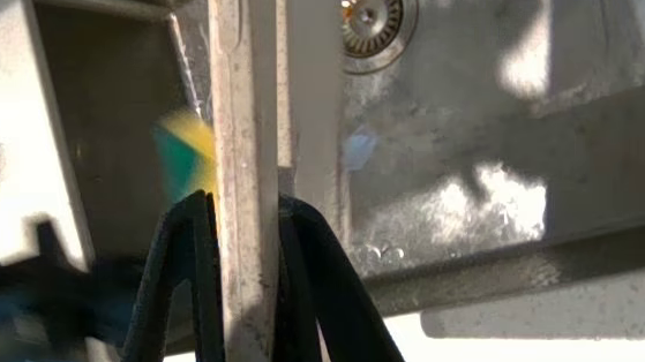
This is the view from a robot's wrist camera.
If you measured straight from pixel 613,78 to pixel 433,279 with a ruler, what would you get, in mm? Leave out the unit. 214
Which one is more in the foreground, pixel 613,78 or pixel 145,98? pixel 613,78
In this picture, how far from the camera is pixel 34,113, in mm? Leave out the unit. 735
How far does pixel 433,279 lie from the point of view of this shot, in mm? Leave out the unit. 673
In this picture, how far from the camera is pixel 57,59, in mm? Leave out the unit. 741
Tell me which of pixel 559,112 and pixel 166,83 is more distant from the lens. pixel 166,83
